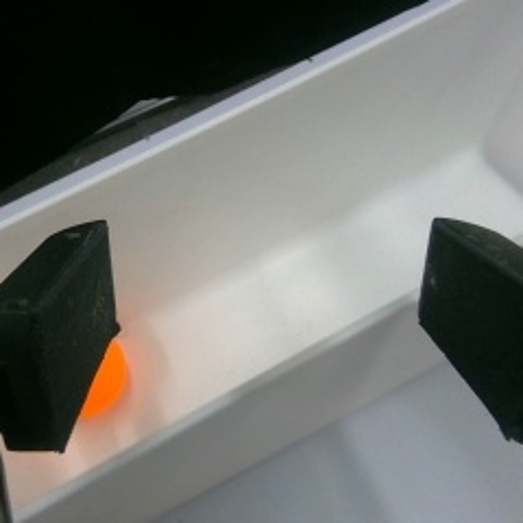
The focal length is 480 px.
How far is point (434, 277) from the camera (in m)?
0.099
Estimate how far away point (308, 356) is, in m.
0.120
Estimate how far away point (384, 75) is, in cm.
19.1
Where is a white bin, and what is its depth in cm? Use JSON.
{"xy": [500, 114], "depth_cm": 23.1}
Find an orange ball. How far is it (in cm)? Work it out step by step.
Position in the image: (107, 386)
Opposite edges: (95, 416), (123, 352)
Size in pixels = sqrt((123 - 95)**2 + (416 - 352)**2) = 70 px
Real size ~ 3.2 cm
Distance from the camera = focal length * real size / size in pixels = 480 * 3.2 / 70 = 21.9 cm
